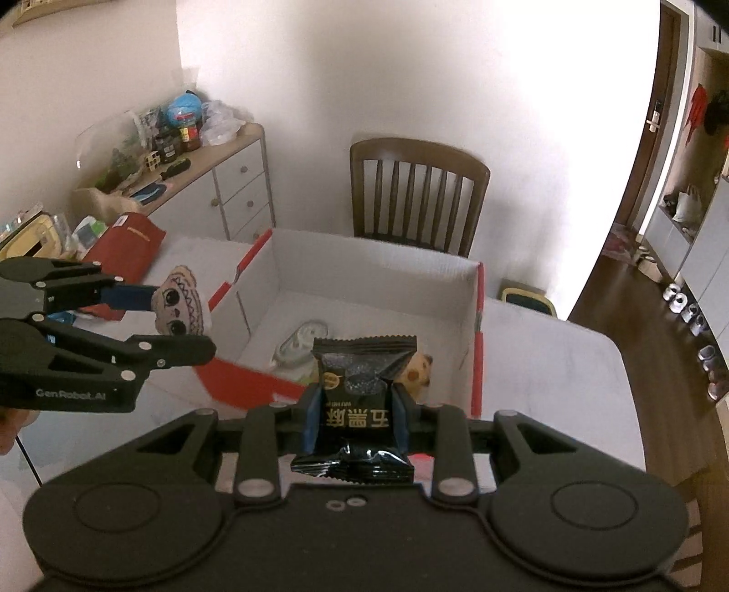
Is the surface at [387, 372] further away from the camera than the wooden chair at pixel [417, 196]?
No
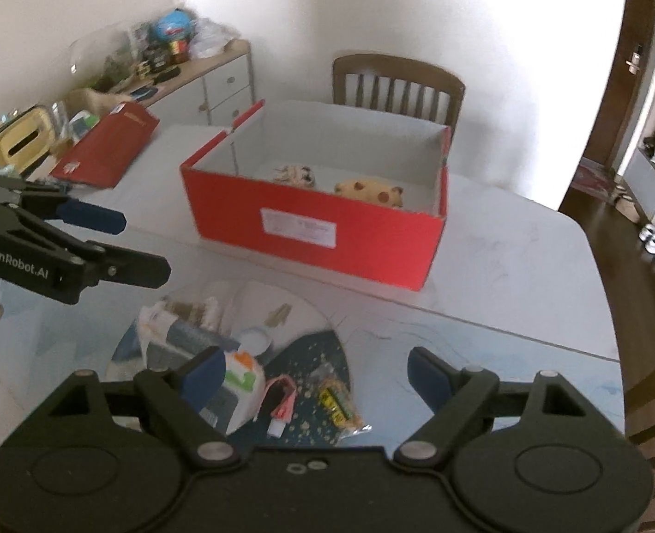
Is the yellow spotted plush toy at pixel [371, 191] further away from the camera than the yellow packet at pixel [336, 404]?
Yes
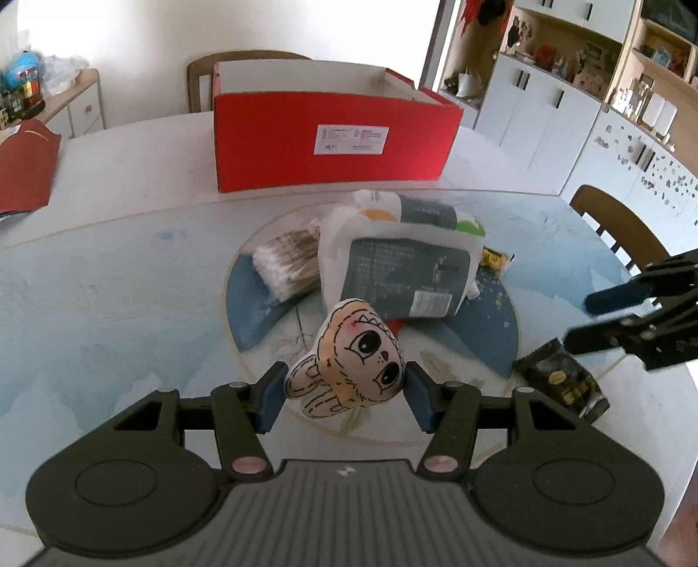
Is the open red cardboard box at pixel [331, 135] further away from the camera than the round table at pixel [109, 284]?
Yes
